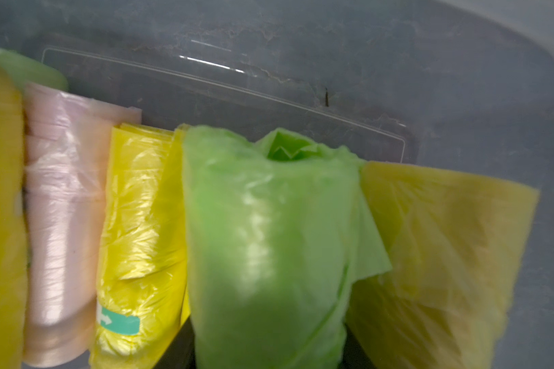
(1) Along the approach axis only, how far from the fingertips to the paler pink roll seen at 71,123, in millimeters? A rough figure will do. Reply in plain English.
Solution: Something like 40 mm.
(2) so is the paler pink roll seen at 71,123 left of the tool tip or what
Solution: Yes
(3) Is the arm lined up on the yellow roll seen at 141,268, give or take 35 mm?
Solution: No
(4) How far past the fingertips, in the pointing direction, is the yellow roll seen at 141,268, in millimeters? A rough figure will do. Reply in plain English.
Solution: 18 mm in the pointing direction.
(5) Am I supposed to move up or down in my camera frame to point at the paler pink roll seen at 71,123? Reply in plain English.
Solution: Camera frame says up.
